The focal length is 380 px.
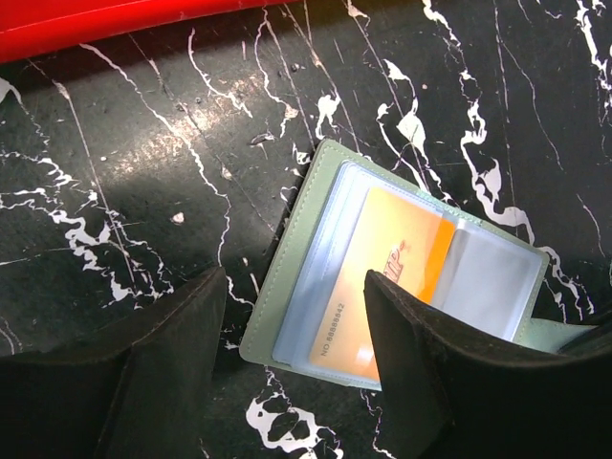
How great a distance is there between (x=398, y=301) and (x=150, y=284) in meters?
0.100

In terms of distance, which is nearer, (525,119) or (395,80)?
(395,80)

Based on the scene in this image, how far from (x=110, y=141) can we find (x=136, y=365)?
4.10 inches

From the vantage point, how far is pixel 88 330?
145 millimetres

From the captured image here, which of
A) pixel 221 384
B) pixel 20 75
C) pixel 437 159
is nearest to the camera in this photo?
pixel 20 75

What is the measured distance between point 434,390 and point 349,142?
0.128m

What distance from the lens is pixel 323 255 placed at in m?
0.172

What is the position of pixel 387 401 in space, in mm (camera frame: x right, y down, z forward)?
(26, 49, 109)

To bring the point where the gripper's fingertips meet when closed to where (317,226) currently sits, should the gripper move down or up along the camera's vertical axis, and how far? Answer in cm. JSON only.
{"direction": "up", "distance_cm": 2.1}

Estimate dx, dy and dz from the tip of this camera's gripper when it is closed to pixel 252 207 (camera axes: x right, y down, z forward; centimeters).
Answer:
(-1.8, -2.9, 1.4)

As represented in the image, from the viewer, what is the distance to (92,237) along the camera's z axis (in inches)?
5.59

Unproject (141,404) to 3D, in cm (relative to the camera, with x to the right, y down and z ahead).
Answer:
(-2.9, 3.2, 6.9)

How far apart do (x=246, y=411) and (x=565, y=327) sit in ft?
0.649

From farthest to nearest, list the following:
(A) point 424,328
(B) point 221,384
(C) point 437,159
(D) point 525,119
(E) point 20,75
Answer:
(D) point 525,119 → (C) point 437,159 → (B) point 221,384 → (E) point 20,75 → (A) point 424,328

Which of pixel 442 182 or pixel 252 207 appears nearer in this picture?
pixel 252 207

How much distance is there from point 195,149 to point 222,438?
0.421 feet

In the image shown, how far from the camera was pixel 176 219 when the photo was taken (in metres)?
0.153

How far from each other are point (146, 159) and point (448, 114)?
0.152m

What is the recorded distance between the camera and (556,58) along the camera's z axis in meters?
0.222

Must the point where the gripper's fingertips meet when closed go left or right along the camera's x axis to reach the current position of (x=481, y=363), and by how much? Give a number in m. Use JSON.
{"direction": "right", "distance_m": 0.029}

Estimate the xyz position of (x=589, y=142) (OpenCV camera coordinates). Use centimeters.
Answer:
(18.8, -5.9, 24.0)

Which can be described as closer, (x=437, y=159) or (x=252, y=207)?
(x=252, y=207)

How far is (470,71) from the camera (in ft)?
0.655

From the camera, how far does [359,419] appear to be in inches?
7.67

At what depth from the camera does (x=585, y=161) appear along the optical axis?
0.240 meters

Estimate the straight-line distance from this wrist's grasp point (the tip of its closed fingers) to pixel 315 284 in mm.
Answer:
25

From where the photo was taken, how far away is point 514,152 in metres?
0.217
